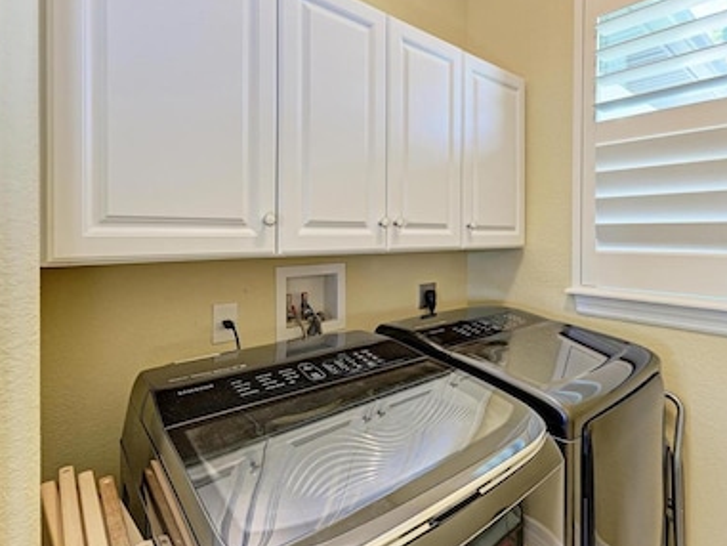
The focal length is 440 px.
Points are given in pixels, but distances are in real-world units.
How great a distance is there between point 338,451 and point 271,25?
957mm

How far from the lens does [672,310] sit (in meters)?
1.44

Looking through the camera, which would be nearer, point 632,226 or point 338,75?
point 338,75

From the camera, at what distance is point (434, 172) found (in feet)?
4.79

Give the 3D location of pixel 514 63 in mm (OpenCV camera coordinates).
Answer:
(670, -929, 1817)

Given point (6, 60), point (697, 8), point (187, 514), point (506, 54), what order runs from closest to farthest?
point (6, 60) < point (187, 514) < point (697, 8) < point (506, 54)

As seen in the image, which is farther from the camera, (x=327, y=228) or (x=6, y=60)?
(x=327, y=228)

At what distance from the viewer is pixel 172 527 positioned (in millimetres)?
771

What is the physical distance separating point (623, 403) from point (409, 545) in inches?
30.9

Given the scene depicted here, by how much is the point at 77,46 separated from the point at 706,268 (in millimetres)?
1745

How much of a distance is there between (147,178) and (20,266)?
333mm

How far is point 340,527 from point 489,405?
0.51 m

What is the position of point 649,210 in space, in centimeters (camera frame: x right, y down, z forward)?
(99, -22, 145)

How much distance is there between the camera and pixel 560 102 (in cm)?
168

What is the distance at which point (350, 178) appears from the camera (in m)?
1.22

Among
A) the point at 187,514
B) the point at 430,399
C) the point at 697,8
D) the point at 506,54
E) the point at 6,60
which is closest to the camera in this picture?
the point at 6,60

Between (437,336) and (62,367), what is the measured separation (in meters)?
1.02

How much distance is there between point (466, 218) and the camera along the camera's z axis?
1598 mm

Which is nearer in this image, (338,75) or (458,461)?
(458,461)

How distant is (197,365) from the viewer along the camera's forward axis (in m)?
1.14

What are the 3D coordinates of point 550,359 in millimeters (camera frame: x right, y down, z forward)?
(561, 249, 1311)

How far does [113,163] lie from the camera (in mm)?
837

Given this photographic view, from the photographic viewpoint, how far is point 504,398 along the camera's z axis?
108cm
